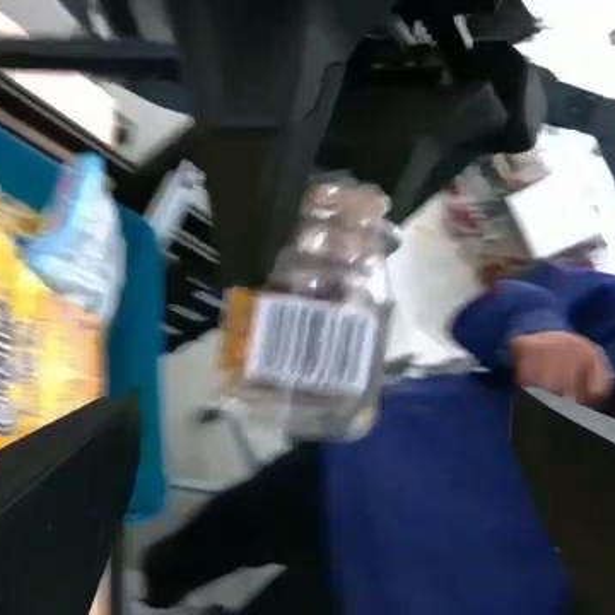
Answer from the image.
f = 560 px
The alignment correction needed for the barcode label seen at (310, 342) in the gripper's own frame is 0.4 centimeters to the left and 0.9 centimeters up.
The gripper's remaining advance to be level with the barcode label seen at (310, 342) is 1.2 centimeters.
